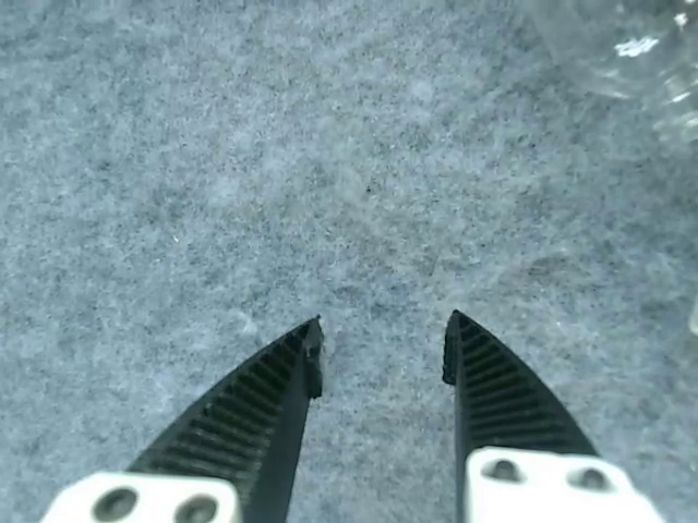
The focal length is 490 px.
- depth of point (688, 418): 0.127 m.
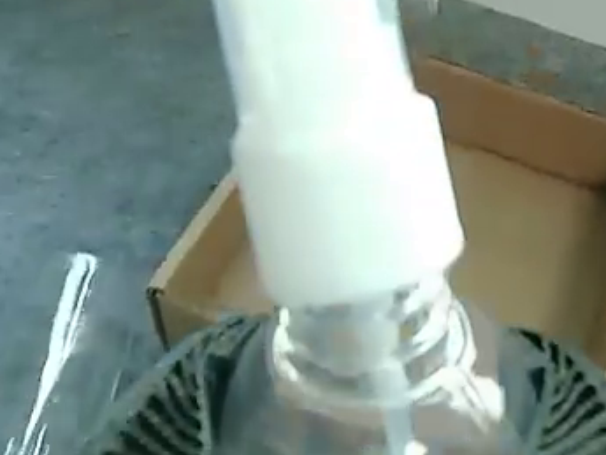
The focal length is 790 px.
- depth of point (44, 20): 0.417 m.
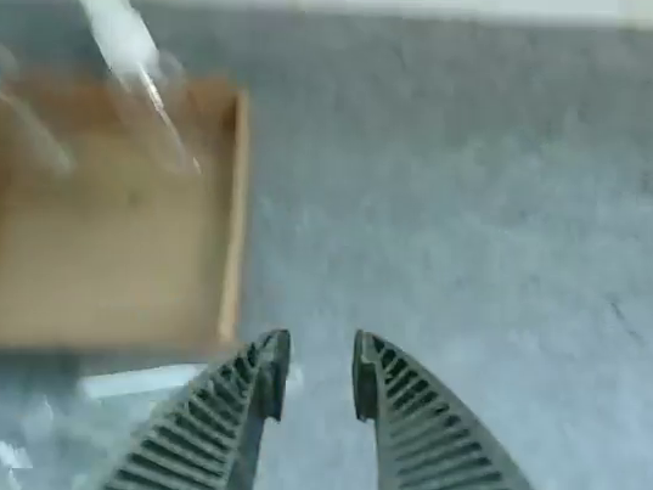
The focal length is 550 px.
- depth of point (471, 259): 0.337 m.
